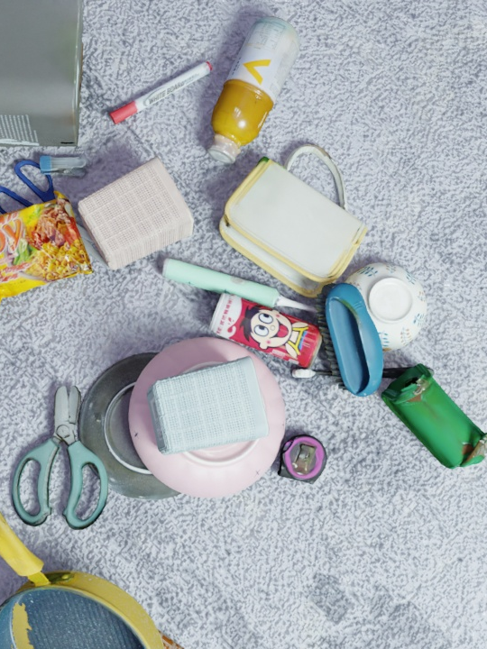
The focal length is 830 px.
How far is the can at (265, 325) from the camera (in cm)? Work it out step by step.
Edge pixels: (213, 310), (319, 351)
True span across the view: about 13.7 cm
Span in pixels = sqrt((319 - 213)^2 + (351 - 310)^2) = 114 px
Distance from the camera = focal length * true span / span in pixels = 830 * 13.7 / 114 = 99.7 cm
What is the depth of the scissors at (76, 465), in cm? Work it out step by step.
Edge pixels: (71, 386), (72, 528)
True span across the view: about 16.8 cm
Span in pixels = sqrt((72 - 71)^2 + (528 - 386)^2) = 142 px
Distance from the camera = focal length * true span / span in pixels = 830 * 16.8 / 142 = 98.2 cm
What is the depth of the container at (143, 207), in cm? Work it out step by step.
Edge pixels: (95, 243), (181, 194)
True span across the view: about 11.9 cm
Span in pixels = sqrt((181 - 95)^2 + (243 - 194)^2) = 99 px
Distance from the camera = focal length * true span / span in pixels = 830 * 11.9 / 99 = 99.8 cm
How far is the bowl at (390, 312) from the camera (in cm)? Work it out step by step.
Edge pixels: (371, 263), (414, 339)
True span across the view: about 10.8 cm
Span in pixels = sqrt((414 - 371)^2 + (339 - 263)^2) = 87 px
Distance from the camera = focal length * true span / span in pixels = 830 * 10.8 / 87 = 103.0 cm
